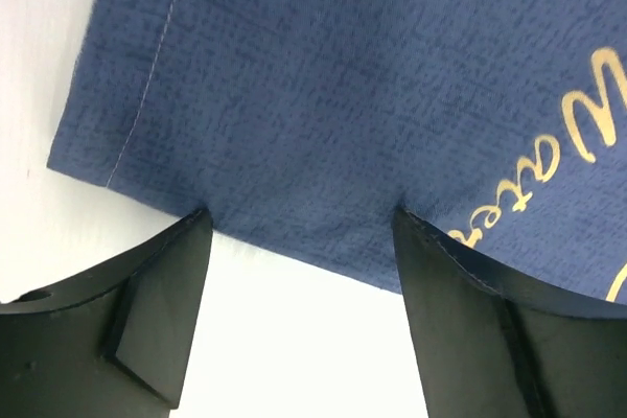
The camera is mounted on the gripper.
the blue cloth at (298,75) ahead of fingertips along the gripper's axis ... 0.7 in
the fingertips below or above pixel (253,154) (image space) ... below
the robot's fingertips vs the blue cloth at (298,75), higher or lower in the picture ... lower
